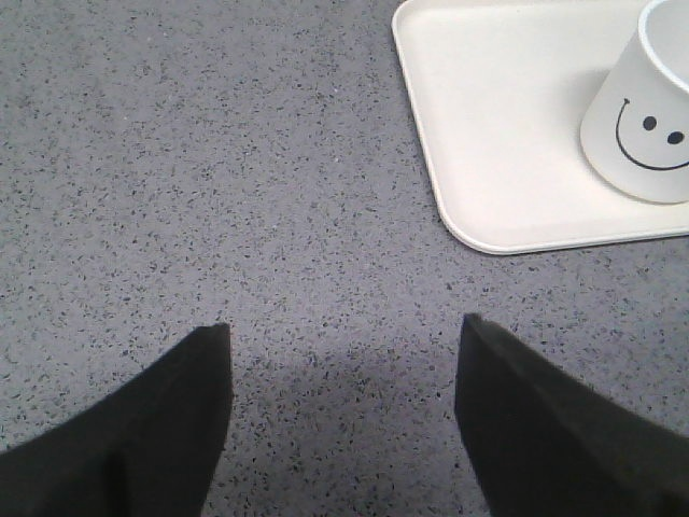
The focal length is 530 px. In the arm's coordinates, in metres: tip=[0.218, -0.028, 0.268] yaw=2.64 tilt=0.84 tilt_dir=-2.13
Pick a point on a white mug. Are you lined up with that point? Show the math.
White mug: at (635, 126)
Where the gripper would land if it went straight down: (311, 455)
Offset right in the picture ≈ 0.170 m
Offset up in the picture ≈ 0.172 m
Picture right, in the arm's axes = (cos(yaw), sin(yaw)) = (cos(2.64), sin(2.64)) = (-0.877, 0.481)
Picture up, in the arm's axes = (-sin(yaw), cos(yaw)) = (-0.481, -0.877)
Move = offset right · picture right + offset up · picture up = 0.170 · (-0.877, 0.481) + 0.172 · (-0.481, -0.877) = (-0.232, -0.069) m
Goal = tip + move = (0.218, -0.028) + (-0.232, -0.069) = (-0.014, -0.097) m
Length of the move = √((-0.232)² + (-0.069)²) = 0.242 m
Lined up (within 0.02 m)? 0.242 ≥ 0.02, so no
